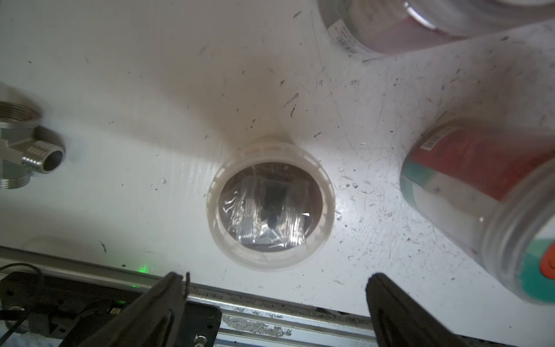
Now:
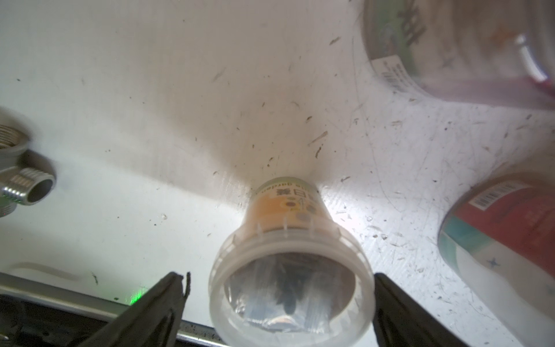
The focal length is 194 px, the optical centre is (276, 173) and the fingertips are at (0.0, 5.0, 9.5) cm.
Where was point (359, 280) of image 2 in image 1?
[325, 195]
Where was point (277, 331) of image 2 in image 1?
[264, 249]
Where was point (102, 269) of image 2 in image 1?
[109, 238]
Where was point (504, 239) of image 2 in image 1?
[444, 169]
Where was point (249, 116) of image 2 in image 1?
[232, 83]
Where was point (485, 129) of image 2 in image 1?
[426, 83]
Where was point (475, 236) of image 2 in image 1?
[425, 172]
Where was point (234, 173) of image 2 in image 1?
[223, 136]
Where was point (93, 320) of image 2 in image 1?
[103, 287]
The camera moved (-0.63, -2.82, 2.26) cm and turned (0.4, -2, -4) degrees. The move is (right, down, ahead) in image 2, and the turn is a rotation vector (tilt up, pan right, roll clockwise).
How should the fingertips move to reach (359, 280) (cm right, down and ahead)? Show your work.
Match in image 1: (325, 195)
Lens distortion: small
Without the rotation = (325, 195) rotated by (-0.4, 2, 4) degrees = (331, 200)
Parallax in y = 200 - 280 = -80 px
Pixels from centre = 200 - 173 = 27 px
Depth = (focal length * move down - pixels from centre * move ahead) / parallax = (194 * (-2.82) - 27 * 2.26) / (-80) = (-547.08 - 61.02) / (-80) = -608.1 / (-80) = 7.6 cm
Right of the camera ≈ 3.2 cm
Down from the camera ≈ 3.9 cm
Offset = (right, down, depth) - fingertips = (3.2, 3.9, 7.6) - (0.0, 5.0, 9.5) = (3.2, -1.1, -1.9) cm
Is that point where the fingertips would close? no
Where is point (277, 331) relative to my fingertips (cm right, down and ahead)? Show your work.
Match in image 1: (264, 249)
Lens distortion: small
Without the rotation = (264, 249) rotated by (-0.4, 2, 4) degrees = (265, 250)
Parallax in y = 250 - 331 = -81 px
Pixels from centre = 250 - 173 = 77 px
Depth = (focal length * move down - pixels from centre * move ahead) / parallax = (194 * (-2.82) - 77 * 2.26) / (-81) = (-547.08 - 174.02) / (-81) = -721.1 / (-81) = 8.9 cm
Right of the camera ≈ 0.0 cm
Down from the camera ≈ 6.8 cm
Offset = (right, down, depth) - fingertips = (0.0, 6.8, 8.9) - (0.0, 5.0, 9.5) = (0.0, 1.8, -0.6) cm
Is that point where the fingertips would close? maybe
